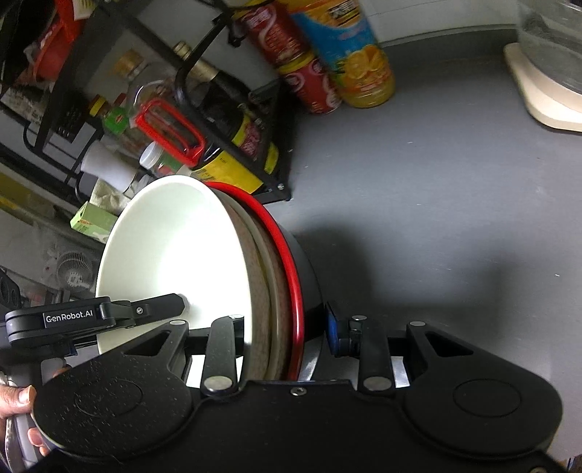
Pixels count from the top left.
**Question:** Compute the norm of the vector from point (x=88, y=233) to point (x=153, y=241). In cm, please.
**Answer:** Straight line: 39.9 cm.

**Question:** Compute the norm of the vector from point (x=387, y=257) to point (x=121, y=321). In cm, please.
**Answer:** Straight line: 22.8 cm.

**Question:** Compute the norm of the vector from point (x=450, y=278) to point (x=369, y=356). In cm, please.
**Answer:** Straight line: 17.6 cm.

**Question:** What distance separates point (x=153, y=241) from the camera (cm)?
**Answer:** The depth is 17.6 cm.

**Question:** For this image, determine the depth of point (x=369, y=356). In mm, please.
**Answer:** About 70 mm.

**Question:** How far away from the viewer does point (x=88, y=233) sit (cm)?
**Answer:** Depth: 42.1 cm.

